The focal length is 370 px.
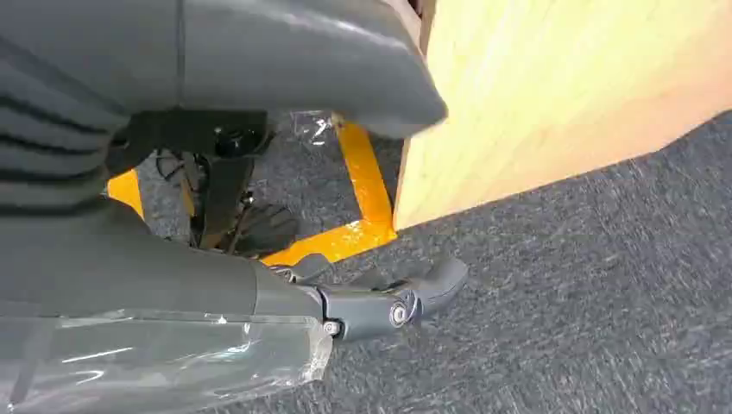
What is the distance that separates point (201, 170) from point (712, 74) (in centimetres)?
61.5

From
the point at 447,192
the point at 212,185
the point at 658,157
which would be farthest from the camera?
the point at 658,157

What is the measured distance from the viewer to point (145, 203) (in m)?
0.751

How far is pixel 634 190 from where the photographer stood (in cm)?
75.1

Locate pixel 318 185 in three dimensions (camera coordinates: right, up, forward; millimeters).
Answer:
(-97, 48, 751)

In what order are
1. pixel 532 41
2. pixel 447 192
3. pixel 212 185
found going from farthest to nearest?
1. pixel 447 192
2. pixel 212 185
3. pixel 532 41

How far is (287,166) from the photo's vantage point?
2.514ft

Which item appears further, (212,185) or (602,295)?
(602,295)

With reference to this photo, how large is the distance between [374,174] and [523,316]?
38.5 centimetres

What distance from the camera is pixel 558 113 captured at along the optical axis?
41.6 centimetres

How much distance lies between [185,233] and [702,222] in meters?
1.019

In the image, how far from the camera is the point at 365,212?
0.733 meters

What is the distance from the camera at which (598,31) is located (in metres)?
0.286

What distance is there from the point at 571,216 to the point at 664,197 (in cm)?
20.2

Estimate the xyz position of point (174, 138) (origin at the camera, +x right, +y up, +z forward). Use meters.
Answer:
(-0.163, 0.061, 0.315)

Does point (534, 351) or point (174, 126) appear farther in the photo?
point (534, 351)

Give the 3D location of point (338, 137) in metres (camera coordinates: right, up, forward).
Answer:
(-0.058, 0.151, 0.784)

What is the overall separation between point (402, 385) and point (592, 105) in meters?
0.508

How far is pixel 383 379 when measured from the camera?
2.091 ft

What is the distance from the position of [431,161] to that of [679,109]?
1.362ft

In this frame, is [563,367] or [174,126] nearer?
[174,126]

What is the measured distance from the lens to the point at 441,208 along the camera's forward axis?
2.199ft

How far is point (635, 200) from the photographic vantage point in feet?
2.438
